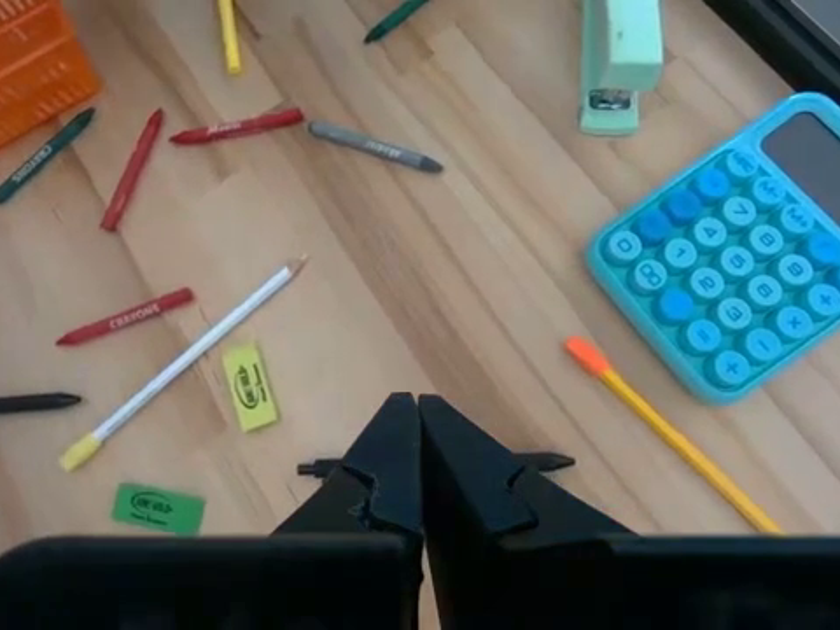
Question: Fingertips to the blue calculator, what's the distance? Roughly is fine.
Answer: about 0.28 meters

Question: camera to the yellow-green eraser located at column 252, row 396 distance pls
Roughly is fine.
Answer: about 0.32 meters

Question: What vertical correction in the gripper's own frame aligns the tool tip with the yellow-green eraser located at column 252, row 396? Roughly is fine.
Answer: 0.10 meters down

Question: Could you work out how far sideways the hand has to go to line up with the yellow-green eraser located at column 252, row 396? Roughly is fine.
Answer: 0.07 meters to the left

